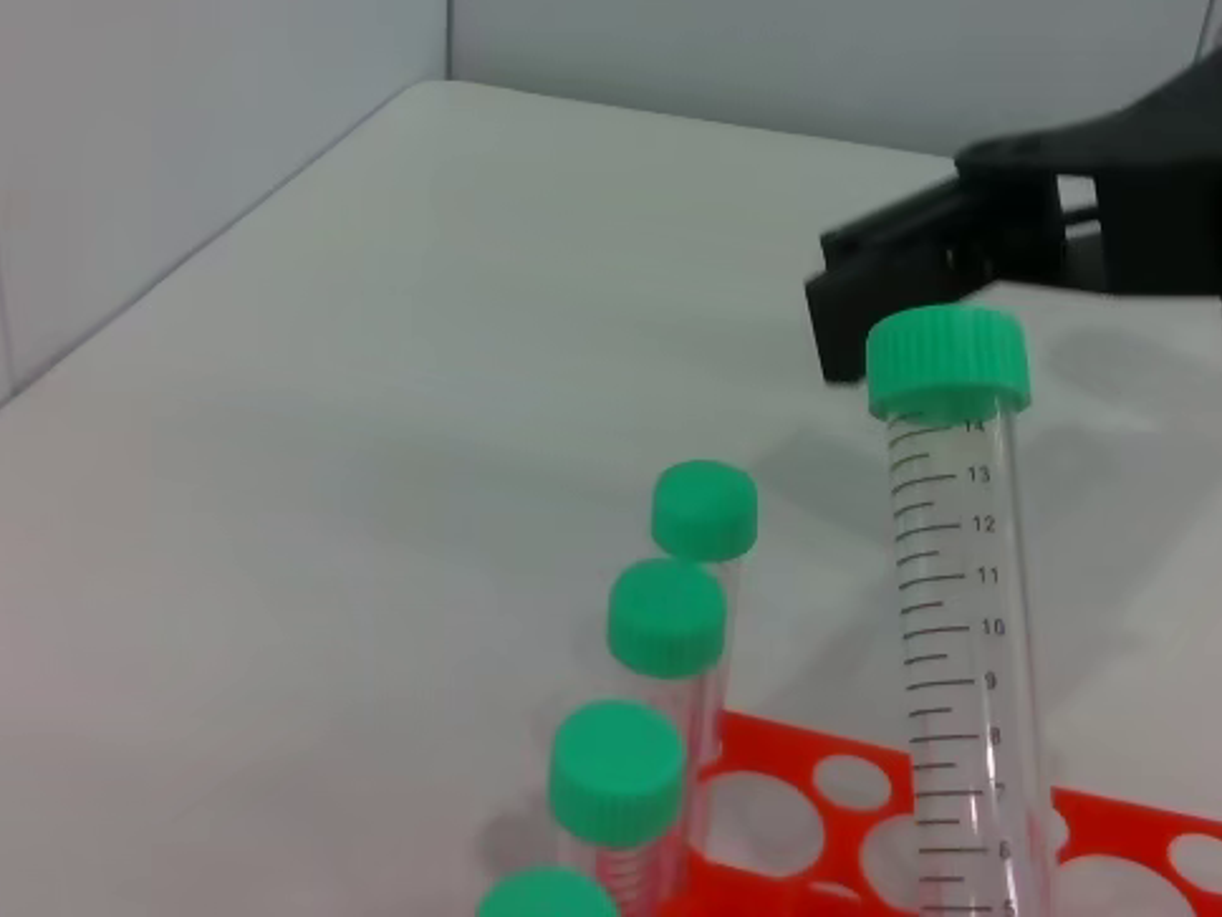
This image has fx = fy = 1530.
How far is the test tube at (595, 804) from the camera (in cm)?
23.4
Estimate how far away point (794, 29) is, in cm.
80.2
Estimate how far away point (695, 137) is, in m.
0.795
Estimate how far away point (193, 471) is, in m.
0.498
